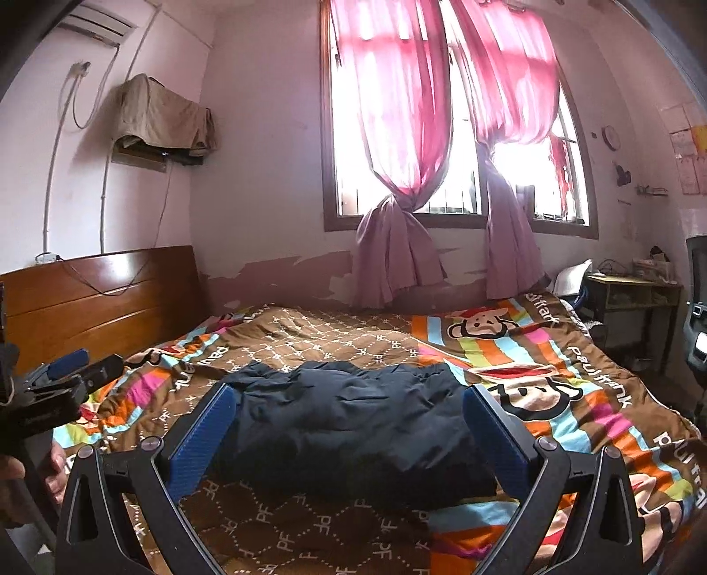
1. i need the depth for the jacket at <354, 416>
about 38.4 cm
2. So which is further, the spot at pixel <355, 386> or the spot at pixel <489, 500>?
the spot at pixel <355, 386>
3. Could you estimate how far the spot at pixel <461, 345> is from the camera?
about 99.0 cm
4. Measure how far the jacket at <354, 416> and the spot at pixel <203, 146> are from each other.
about 173.8 cm
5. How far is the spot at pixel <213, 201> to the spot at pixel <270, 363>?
about 124.4 cm
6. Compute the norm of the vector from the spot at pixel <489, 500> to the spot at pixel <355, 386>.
about 30.5 cm
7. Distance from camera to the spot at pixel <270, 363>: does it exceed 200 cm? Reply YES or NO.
NO
